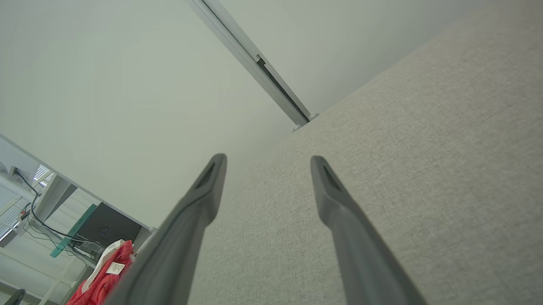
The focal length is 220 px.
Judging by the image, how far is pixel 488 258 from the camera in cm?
12.7

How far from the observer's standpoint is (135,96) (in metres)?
0.716

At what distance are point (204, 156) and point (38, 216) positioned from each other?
1486mm

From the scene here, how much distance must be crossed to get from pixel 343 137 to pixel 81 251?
2.485 m

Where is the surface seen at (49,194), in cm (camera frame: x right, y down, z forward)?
(-131.2, 24.8, 120.8)

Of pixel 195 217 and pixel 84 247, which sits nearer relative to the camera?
pixel 195 217

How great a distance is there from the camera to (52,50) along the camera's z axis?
25.10 inches

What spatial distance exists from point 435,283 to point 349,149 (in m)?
0.168

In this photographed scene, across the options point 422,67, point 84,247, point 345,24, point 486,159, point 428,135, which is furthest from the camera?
point 84,247

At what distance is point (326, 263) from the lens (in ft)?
0.642

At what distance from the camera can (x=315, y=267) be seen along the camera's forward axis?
20.0cm

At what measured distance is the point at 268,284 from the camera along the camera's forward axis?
0.223m

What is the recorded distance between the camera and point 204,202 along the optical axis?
0.260 feet

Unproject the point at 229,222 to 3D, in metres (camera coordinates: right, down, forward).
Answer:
(-0.069, 0.115, 0.352)

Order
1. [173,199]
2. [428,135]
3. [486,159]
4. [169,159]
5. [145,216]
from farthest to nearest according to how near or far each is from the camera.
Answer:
[145,216] → [173,199] → [169,159] → [428,135] → [486,159]

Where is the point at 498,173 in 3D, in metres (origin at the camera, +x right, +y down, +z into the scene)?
(0.168, 0.016, 0.151)

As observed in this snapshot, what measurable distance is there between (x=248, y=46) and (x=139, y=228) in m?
2.269

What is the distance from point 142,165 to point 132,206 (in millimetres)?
311

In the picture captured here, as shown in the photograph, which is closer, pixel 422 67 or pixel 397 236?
pixel 397 236

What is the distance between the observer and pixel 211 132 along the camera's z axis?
0.780m

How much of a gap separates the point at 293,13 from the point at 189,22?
286mm

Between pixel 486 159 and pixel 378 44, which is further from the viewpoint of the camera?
pixel 378 44

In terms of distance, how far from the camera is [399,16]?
21.19 inches
